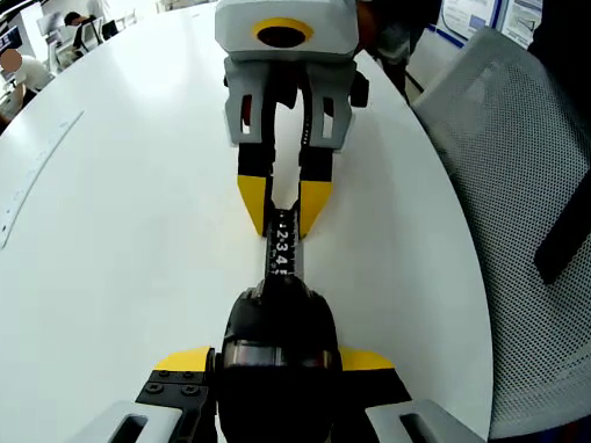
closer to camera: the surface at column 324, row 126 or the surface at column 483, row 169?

The surface at column 324, row 126.

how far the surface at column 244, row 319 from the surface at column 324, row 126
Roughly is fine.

About 13 cm.

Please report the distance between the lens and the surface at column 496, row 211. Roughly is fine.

About 21 cm.

